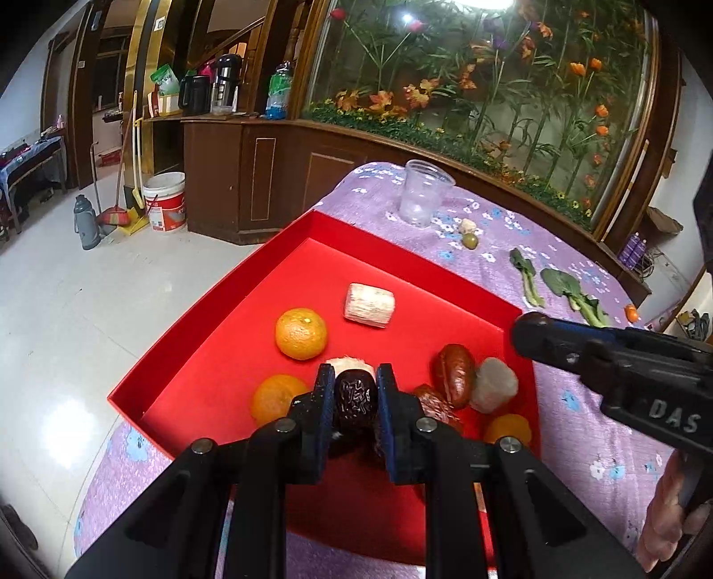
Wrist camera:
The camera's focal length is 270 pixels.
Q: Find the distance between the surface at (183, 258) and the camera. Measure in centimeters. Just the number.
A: 130.6
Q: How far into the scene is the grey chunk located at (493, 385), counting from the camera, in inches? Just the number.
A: 6.4
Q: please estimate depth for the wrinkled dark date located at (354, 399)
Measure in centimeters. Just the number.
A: 11.1
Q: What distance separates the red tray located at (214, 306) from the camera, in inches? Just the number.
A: 6.1
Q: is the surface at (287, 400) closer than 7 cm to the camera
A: no
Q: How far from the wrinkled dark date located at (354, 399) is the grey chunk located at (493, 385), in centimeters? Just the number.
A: 10.9
